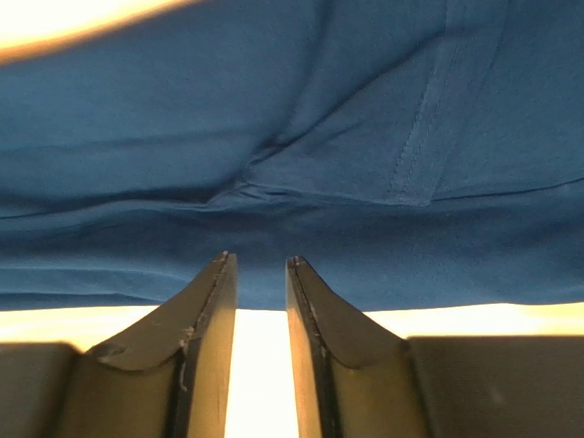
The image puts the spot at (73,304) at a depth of 31.9 centimetres.
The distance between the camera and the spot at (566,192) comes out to 21.1 centimetres.
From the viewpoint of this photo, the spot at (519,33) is 17.3 centimetres away.
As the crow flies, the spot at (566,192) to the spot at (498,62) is 7.2 centimetres.
